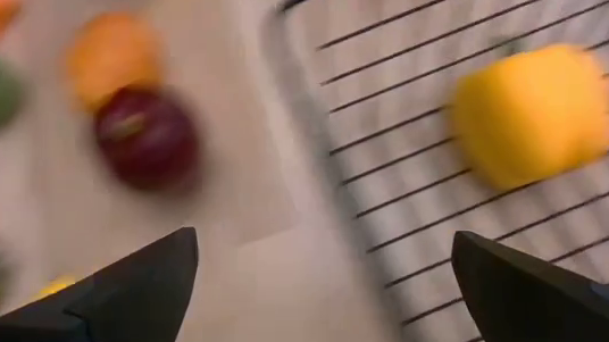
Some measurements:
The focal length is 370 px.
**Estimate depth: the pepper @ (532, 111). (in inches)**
8.2 inches

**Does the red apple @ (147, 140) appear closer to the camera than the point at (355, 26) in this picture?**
yes

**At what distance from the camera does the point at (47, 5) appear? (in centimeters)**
34.8 centimeters

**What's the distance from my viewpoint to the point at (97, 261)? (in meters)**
0.266 meters

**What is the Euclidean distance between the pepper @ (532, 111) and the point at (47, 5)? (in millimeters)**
419 millimeters

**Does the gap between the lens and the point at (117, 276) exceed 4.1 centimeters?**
yes

